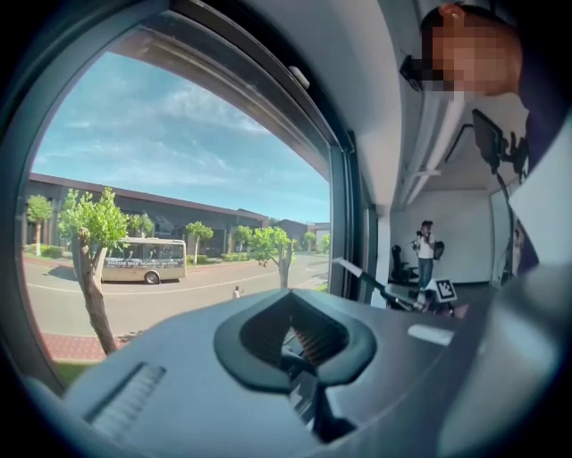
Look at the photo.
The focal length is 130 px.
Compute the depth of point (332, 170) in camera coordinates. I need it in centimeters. Roughly 57.6 centimeters.
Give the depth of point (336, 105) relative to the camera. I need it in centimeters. Roughly 40.1 centimeters.
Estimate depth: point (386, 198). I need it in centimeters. Roughly 131.9 centimeters.
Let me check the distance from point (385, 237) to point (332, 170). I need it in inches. Roughly 87.5 inches.
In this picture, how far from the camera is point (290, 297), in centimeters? Roughly 9.6 centimeters.
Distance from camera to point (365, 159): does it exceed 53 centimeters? Yep.
